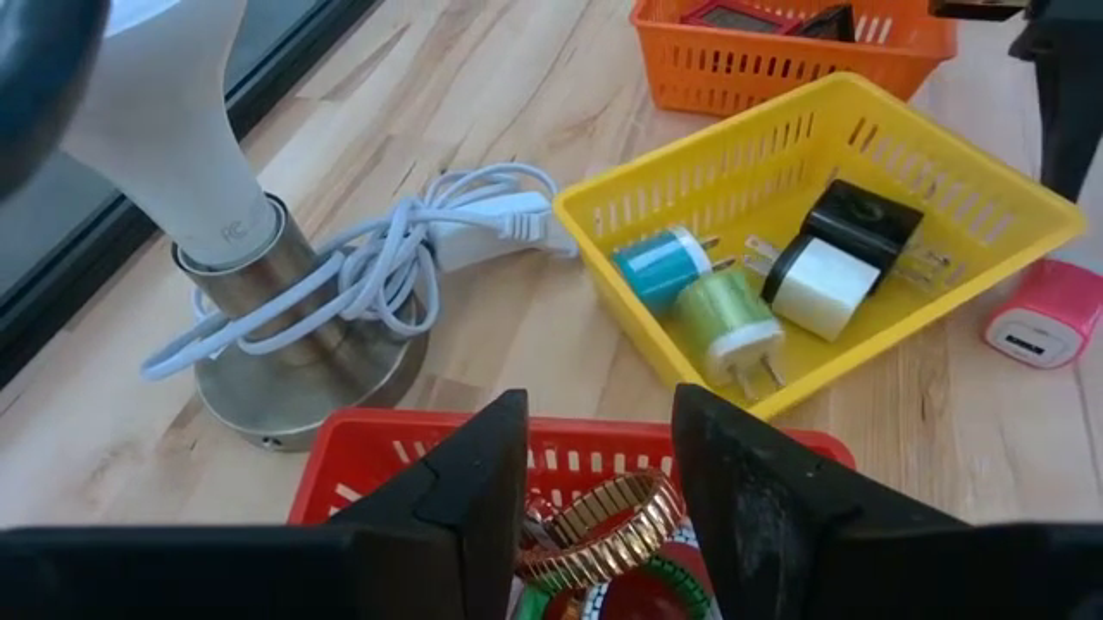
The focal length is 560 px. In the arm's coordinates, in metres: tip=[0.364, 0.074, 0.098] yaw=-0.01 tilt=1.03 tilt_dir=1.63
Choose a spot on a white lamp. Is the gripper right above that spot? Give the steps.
White lamp: at (205, 190)
Where the gripper would land: (615, 517)
Error right in the image ≈ -0.114 m
Error up in the image ≈ 0.078 m
Image right, in the arm's axes = (cos(yaw), sin(yaw)) = (cos(-0.01), sin(-0.01)) = (1.000, -0.010)
Image up, in the arm's axes = (-sin(yaw), cos(yaw)) = (0.010, 1.000)
Move = error right × image right + error up × image up = -0.114 × (1.000, -0.010) + 0.078 × (0.010, 1.000) = (-0.113, 0.079) m
Target = tip + move = (0.364, 0.074) + (-0.113, 0.079) = (0.251, 0.153) m
Length of the move = √((-0.113)² + 0.079²) = 0.138 m
Lined up (within 0.02 m)? 0.138 ≥ 0.02, so no
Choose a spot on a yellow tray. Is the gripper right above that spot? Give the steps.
Yellow tray: at (965, 155)
Where the gripper would land: (615, 517)
Error right in the image ≈ 0.143 m
Error up in the image ≈ 0.127 m
Image right, in the arm's axes = (cos(yaw), sin(yaw)) = (cos(-0.01), sin(-0.01)) = (1.000, -0.010)
Image up, in the arm's axes = (-sin(yaw), cos(yaw)) = (0.010, 1.000)
Move = error right × image right + error up × image up = 0.143 × (1.000, -0.010) + 0.127 × (0.010, 1.000) = (0.144, 0.126) m
Target = tip + move = (0.364, 0.074) + (0.144, 0.126) = (0.508, 0.200) m
Length of the move = √(0.144² + 0.126²) = 0.191 m
Lined up (within 0.02 m)? 0.191 ≥ 0.02, so no
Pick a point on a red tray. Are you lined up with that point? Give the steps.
Red tray: at (569, 464)
Where the gripper would land: (615, 517)
Error right in the image ≈ -0.013 m
Error up in the image ≈ 0.018 m
Image right, in the arm's axes = (cos(yaw), sin(yaw)) = (cos(-0.01), sin(-0.01)) = (1.000, -0.010)
Image up, in the arm's axes = (-sin(yaw), cos(yaw)) = (0.010, 1.000)
Move = error right × image right + error up × image up = -0.013 × (1.000, -0.010) + 0.018 × (0.010, 1.000) = (-0.013, 0.018) m
Target = tip + move = (0.364, 0.074) + (-0.013, 0.018) = (0.351, 0.092) m
Length of the move = √((-0.013)² + 0.018²) = 0.022 m
Lined up (within 0.02 m)? 0.022 ≥ 0.02, so no
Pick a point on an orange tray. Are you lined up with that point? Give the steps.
Orange tray: at (757, 62)
Where the gripper would land: (615, 517)
Error right in the image ≈ 0.088 m
Error up in the image ≈ 0.225 m
Image right, in the arm's axes = (cos(yaw), sin(yaw)) = (cos(-0.01), sin(-0.01)) = (1.000, -0.010)
Image up, in the arm's axes = (-sin(yaw), cos(yaw)) = (0.010, 1.000)
Move = error right × image right + error up × image up = 0.088 × (1.000, -0.010) + 0.225 × (0.010, 1.000) = (0.090, 0.224) m
Target = tip + move = (0.364, 0.074) + (0.090, 0.224) = (0.454, 0.298) m
Length of the move = √(0.090² + 0.224²) = 0.241 m
Lined up (within 0.02 m)? 0.241 ≥ 0.02, so no
